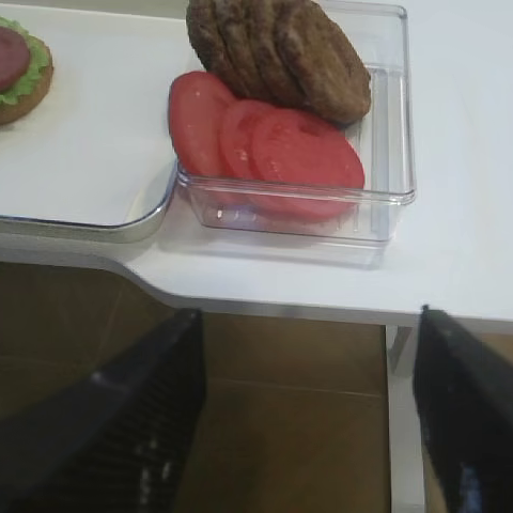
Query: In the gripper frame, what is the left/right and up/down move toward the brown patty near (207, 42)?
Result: 2.5 inches to the left, 2.5 inches up
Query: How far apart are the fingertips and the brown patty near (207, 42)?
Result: Around 10.2 inches
